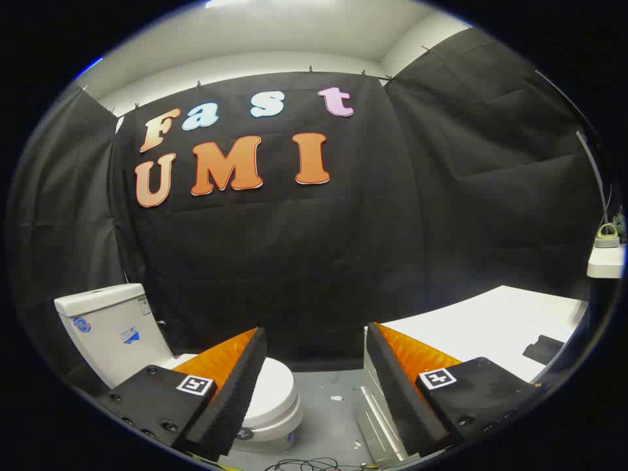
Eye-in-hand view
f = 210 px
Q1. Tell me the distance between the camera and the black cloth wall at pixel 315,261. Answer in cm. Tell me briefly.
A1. Looks like 107.5 centimeters.

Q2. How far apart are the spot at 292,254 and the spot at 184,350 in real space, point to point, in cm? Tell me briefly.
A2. roughly 110.7 centimeters

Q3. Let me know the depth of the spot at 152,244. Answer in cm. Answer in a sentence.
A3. The spot at 152,244 sits about 104.8 centimeters away.

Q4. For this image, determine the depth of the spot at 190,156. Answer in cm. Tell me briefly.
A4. Approximately 105.1 centimeters.

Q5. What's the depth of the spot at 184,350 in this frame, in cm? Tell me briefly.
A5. 106.5 centimeters, roughly.

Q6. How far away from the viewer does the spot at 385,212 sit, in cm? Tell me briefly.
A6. 108.8 centimeters.

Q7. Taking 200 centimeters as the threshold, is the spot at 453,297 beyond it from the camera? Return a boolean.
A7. False

